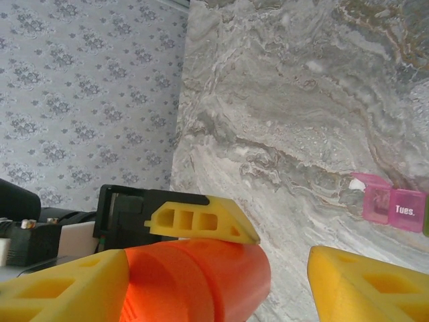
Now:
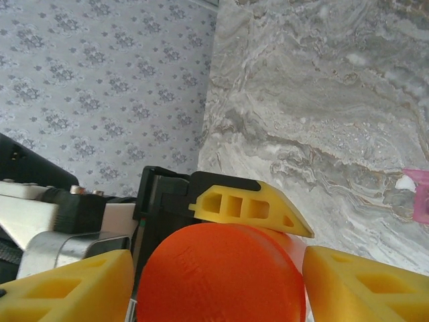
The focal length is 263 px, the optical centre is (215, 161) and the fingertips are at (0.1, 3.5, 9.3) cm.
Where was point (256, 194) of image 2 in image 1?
[205, 208]
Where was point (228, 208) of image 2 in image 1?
[181, 222]
